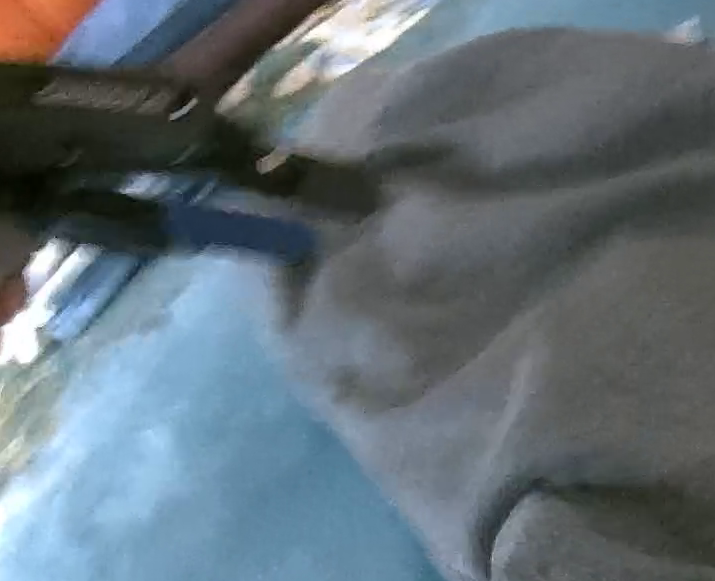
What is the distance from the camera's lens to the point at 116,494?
35.9 centimetres

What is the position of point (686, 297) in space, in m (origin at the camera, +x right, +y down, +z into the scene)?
(0.083, 0.000, 0.178)

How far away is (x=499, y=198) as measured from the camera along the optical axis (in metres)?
0.262

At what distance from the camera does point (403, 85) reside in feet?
1.080

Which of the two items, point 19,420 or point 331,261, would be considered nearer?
point 331,261

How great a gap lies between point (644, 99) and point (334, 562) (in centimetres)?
18.6

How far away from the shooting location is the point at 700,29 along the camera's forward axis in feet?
1.142

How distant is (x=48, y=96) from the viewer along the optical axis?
0.190m

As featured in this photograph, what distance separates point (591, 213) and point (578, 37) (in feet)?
0.287

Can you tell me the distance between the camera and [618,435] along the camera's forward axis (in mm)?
157

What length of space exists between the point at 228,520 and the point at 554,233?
166 millimetres

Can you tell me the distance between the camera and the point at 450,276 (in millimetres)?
255

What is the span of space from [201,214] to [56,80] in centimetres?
10.0

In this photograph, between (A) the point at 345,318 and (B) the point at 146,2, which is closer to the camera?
(A) the point at 345,318

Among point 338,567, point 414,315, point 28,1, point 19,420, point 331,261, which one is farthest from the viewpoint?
point 28,1

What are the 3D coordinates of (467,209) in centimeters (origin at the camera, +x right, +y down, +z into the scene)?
(3.8, -2.9, 26.7)

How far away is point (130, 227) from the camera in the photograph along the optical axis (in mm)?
275

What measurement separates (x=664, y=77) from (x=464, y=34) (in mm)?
305

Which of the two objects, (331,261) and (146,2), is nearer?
(331,261)

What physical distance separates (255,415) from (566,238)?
0.530 feet

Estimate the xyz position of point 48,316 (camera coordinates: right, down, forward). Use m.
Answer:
(-0.242, 0.010, 0.552)

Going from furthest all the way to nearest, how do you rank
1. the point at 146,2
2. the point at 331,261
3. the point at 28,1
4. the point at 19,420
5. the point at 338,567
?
1. the point at 28,1
2. the point at 146,2
3. the point at 19,420
4. the point at 331,261
5. the point at 338,567

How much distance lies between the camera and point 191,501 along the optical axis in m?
0.313
